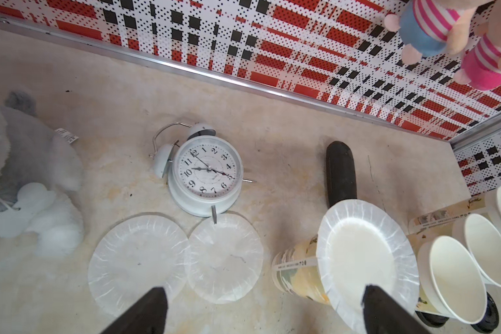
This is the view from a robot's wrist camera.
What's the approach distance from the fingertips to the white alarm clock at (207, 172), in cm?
About 23.3 centimeters.

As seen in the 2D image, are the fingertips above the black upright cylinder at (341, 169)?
No.

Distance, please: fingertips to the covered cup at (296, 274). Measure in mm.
About 182 millimeters.

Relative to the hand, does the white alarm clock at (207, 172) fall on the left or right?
Left.

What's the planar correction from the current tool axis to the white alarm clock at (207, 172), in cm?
8.6 centimeters left, 6.1 centimeters down.

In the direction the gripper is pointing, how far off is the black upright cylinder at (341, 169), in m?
About 0.336 meters.

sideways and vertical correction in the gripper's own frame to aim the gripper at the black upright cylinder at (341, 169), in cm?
15.5 centimeters right, 10.6 centimeters down.

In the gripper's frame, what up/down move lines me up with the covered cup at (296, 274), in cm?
13.1 centimeters down.

